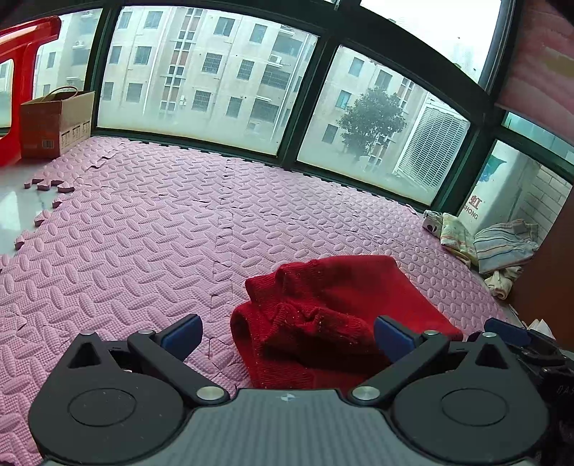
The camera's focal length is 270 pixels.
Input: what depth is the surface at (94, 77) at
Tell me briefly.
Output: Close to 458 mm.
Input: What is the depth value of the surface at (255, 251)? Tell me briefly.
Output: It's 361 mm away.
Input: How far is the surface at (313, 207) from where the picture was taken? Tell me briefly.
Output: Close to 551 mm.
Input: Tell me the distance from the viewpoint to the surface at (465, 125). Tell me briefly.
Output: I'd say 729 mm.
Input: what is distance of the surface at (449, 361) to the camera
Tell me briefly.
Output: I'd estimate 75 mm.
